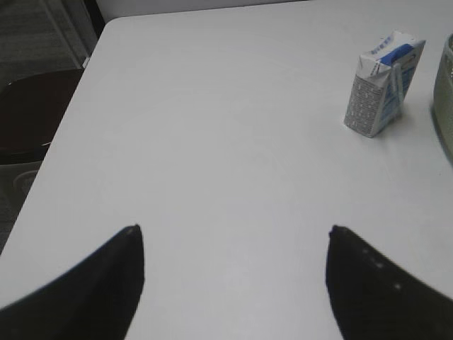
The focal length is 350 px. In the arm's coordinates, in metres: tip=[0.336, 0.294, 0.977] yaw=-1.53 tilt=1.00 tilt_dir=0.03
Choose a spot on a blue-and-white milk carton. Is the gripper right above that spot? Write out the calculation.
Blue-and-white milk carton: pixel (382, 85)
Spot straight below the gripper: below the image
Error right in the image ≈ 0.154 m
Error up in the image ≈ 0.231 m
Image right, in the arm's axes = (cos(yaw), sin(yaw)) = (cos(-1.53), sin(-1.53)) = (0.041, -0.999)
Image up, in the arm's axes = (-sin(yaw), cos(yaw)) = (0.999, 0.041)
Move = error right × image right + error up × image up = 0.154 × (0.041, -0.999) + 0.231 × (0.999, 0.041) = (0.237, -0.144) m
Goal = tip + move = (0.336, 0.294) + (0.237, -0.144) = (0.573, 0.150) m
Length of the move = √(0.237² + (-0.144)²) = 0.277 m
Lined up (within 0.02 m)? 0.277 ≥ 0.02, so no
